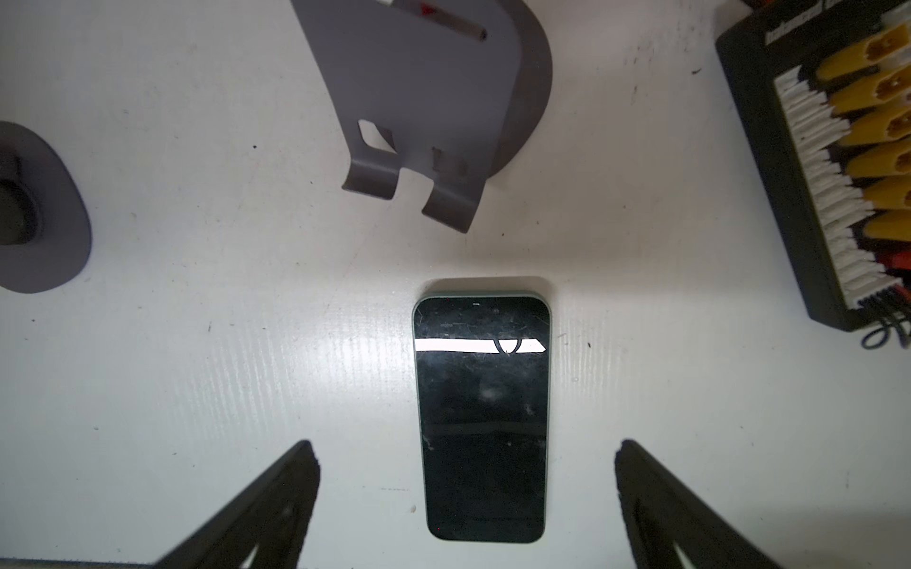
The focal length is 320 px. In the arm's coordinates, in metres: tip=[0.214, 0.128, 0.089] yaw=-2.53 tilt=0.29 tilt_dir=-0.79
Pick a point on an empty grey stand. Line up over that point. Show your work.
Empty grey stand: pixel (423, 113)
Spot straight below the gripper: (470, 351)
Offset right in the image: about -0.014 m
Offset up in the image: about 0.095 m
Image right, in the arm's axes = (cos(yaw), sin(yaw)) = (cos(-2.53), sin(-2.53)) = (-0.819, -0.574)
Image up, in the arm's axes = (-sin(yaw), cos(yaw)) = (0.574, -0.819)
Move = offset right * image right + offset up * image up = -0.014 * (-0.819, -0.574) + 0.095 * (0.574, -0.819) = (0.066, -0.070) m
Target = tip + move = (0.214, 0.128) + (0.066, -0.070) = (0.280, 0.058) m
Length of the move = sqrt(0.066^2 + (-0.070)^2) = 0.096 m
Lined up before the move (within 0.02 m)? 0.096 >= 0.02, so no
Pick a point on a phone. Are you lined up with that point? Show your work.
Phone: pixel (480, 423)
Spot straight below the gripper: (470, 351)
Offset right in the image: about 0.006 m
Offset up in the image: about -0.041 m
Image right, in the arm's axes = (cos(yaw), sin(yaw)) = (cos(-2.53), sin(-2.53)) = (-0.819, -0.574)
Image up, in the arm's axes = (-sin(yaw), cos(yaw)) = (0.574, -0.819)
Move = offset right * image right + offset up * image up = 0.006 * (-0.819, -0.574) + (-0.041) * (0.574, -0.819) = (-0.028, 0.030) m
Target = tip + move = (0.214, 0.128) + (-0.028, 0.030) = (0.186, 0.158) m
Length of the move = sqrt((-0.028)^2 + 0.030^2) = 0.041 m
Lined up (within 0.02 m)? 0.041 >= 0.02, so no
